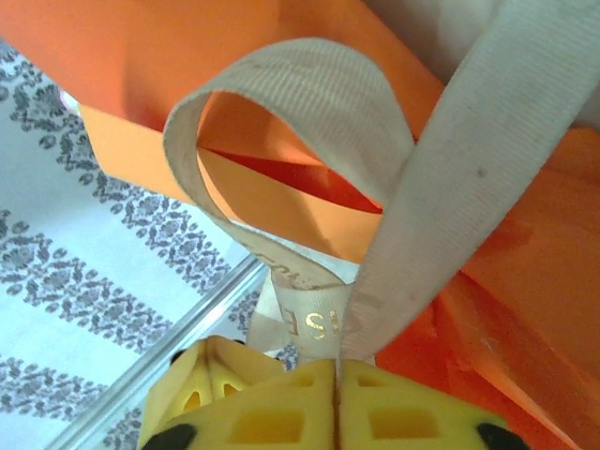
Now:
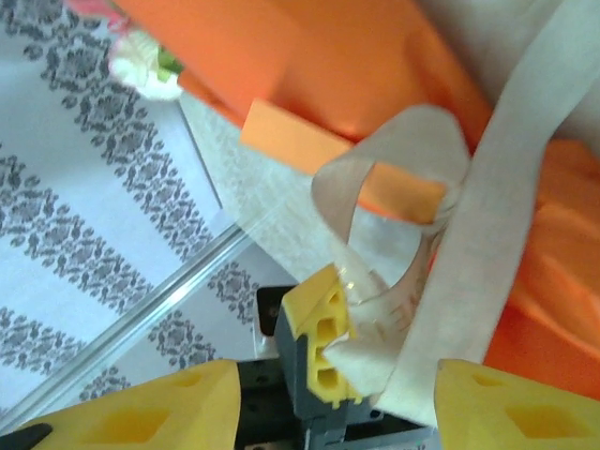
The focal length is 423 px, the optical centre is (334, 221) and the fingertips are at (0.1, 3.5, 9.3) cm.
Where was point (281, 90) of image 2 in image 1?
[130, 94]
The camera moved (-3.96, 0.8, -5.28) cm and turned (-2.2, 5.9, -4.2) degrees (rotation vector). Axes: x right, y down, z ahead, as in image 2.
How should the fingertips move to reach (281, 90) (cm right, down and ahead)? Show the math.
In image 1: (130, 94)
Lens distortion: small
Corrected for the turn = (130, 94) rotated by (2.2, -5.9, 4.2) degrees = (82, 51)
Parallax in x = 82 - 281 = -199 px
Pixels from centre = 82 - 334 = -252 px
Depth = (focal length * move right - pixels from centre * move ahead) / parallax = (423 * (-3.96) - (-252) * (-5.28)) / (-199) = (-1675.08 - 1330.56) / (-199) = -3005.64 / (-199) = 15.1 cm
Right of the camera = (x - centre x) * depth / focal length = (281 - 334) * 15.1 / 423 = -1.9 cm
Down from the camera = (y - centre y) * depth / focal length = (90 - 221) * 15.1 / 423 = -4.7 cm
From the fingertips = (right, down, depth) - fingertips = (-1.9, -4.7, 15.1) - (0.1, 3.5, 9.3) = (-2.0, -8.2, 5.8) cm
Is that point where the fingertips would close? no
